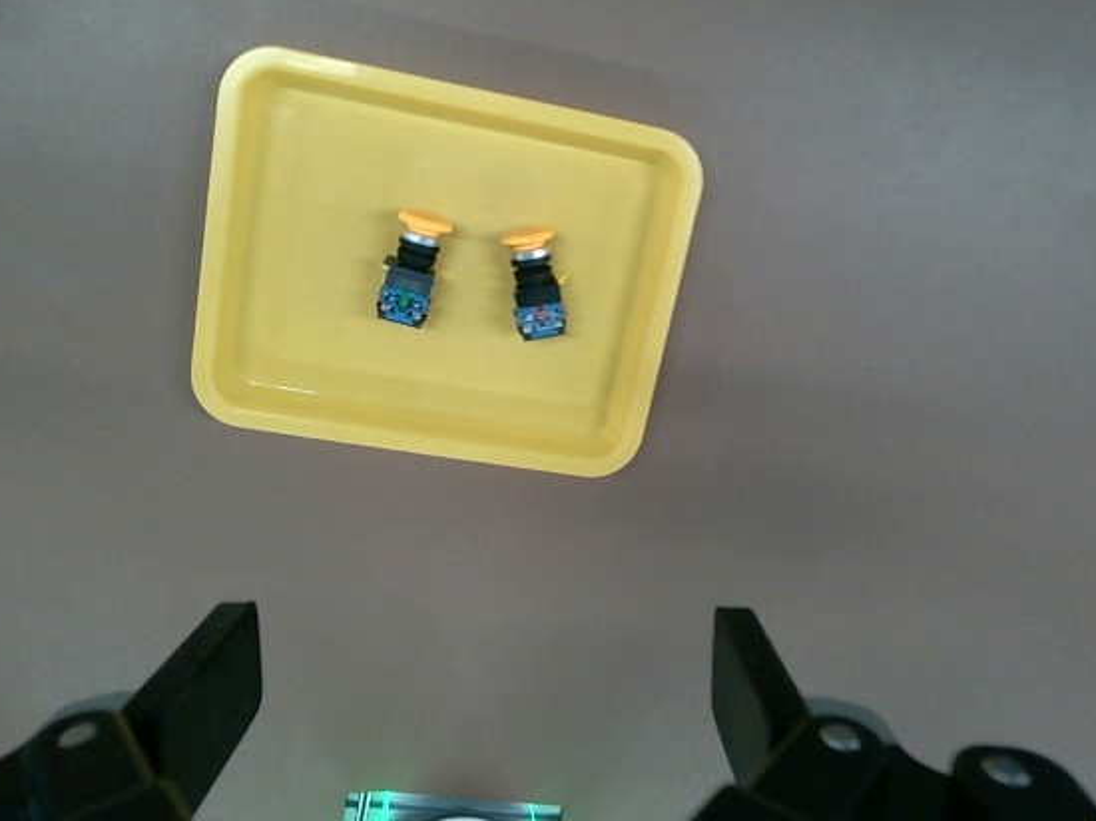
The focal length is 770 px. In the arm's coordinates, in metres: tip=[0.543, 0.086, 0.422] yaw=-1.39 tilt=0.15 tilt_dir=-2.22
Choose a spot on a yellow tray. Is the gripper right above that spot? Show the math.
Yellow tray: pixel (327, 144)
Where the gripper would land: (469, 300)
Gap right in the picture ≈ -0.095 m
Gap up in the picture ≈ 0.114 m
Picture right, in the arm's axes = (cos(yaw), sin(yaw)) = (cos(-1.39), sin(-1.39)) = (0.180, -0.984)
Picture up, in the arm's axes = (-sin(yaw), cos(yaw)) = (0.984, 0.180)
Move = gap right × picture right + gap up × picture up = -0.095 × (0.180, -0.984) + 0.114 × (0.984, 0.180) = (0.095, 0.114) m
New position = tip + move = (0.543, 0.086) + (0.095, 0.114) = (0.638, 0.200) m
Length of the move = √(0.095² + 0.114²) = 0.148 m
Lined up (within 0.02 m)? 0.148 ≥ 0.02, so no
